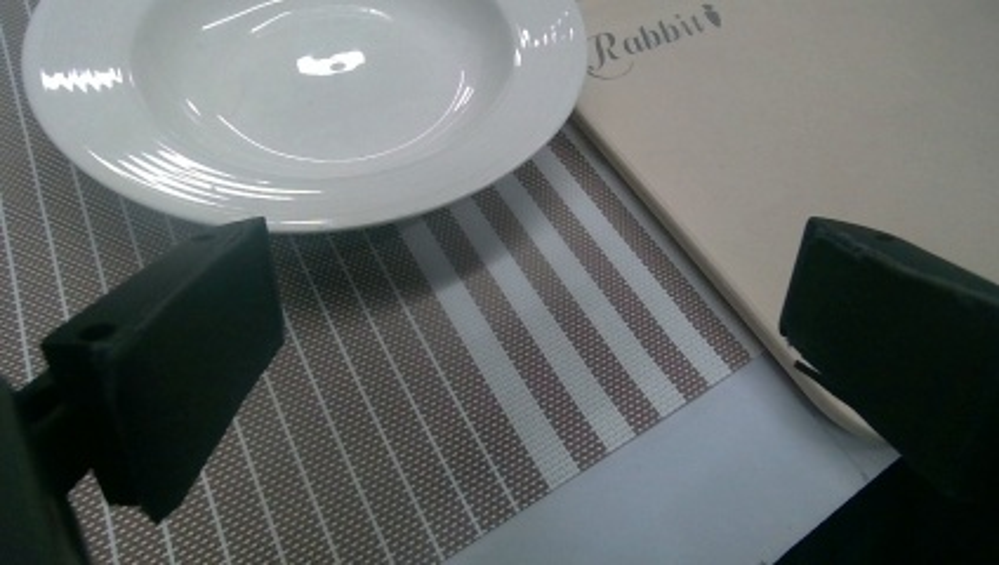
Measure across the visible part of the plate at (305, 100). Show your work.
Physical size ≈ 18.0 cm
Edges: (36, 116), (566, 116)
Apparent size = 566 - 36 = 530 px
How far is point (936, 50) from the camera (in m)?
0.287
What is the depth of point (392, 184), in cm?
17.2
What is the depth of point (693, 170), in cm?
22.8
